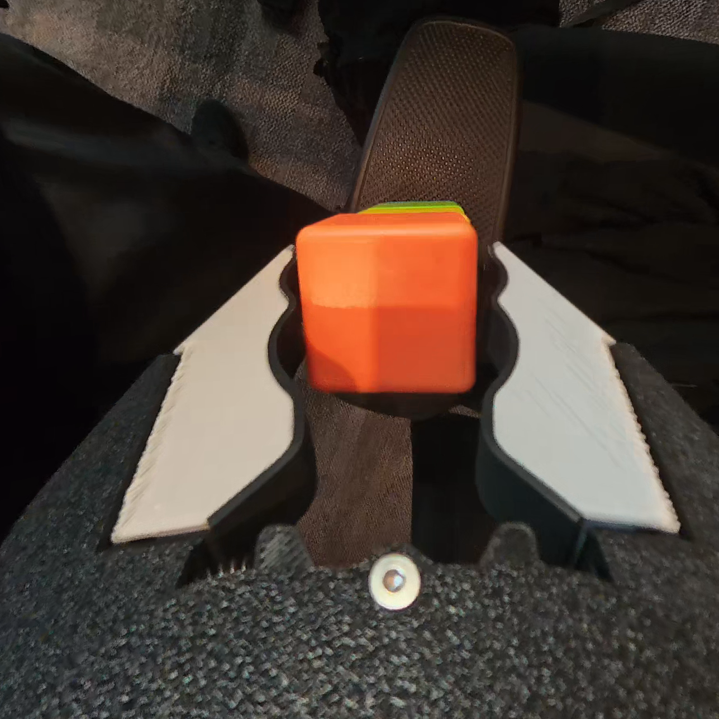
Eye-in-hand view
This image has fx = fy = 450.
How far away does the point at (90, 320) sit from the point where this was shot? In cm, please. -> The depth is 20.2 cm.
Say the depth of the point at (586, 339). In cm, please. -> The depth is 9.1 cm.
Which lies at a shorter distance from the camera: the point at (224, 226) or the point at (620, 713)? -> The point at (620, 713) is nearer the lens.
